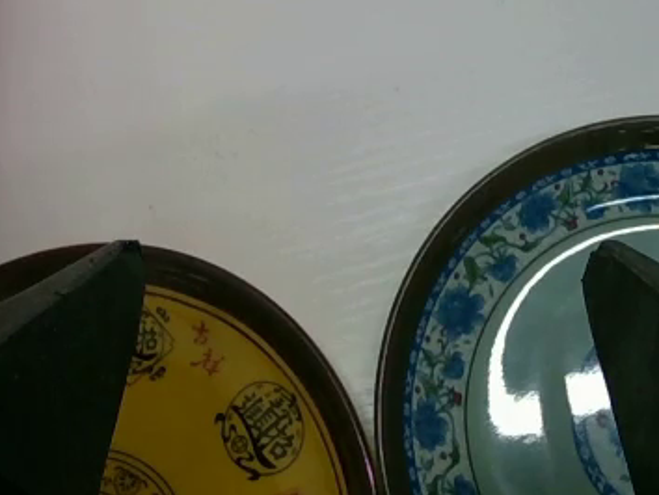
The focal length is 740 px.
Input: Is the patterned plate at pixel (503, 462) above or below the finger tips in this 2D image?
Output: below
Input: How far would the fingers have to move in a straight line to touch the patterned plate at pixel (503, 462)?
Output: 69 millimeters
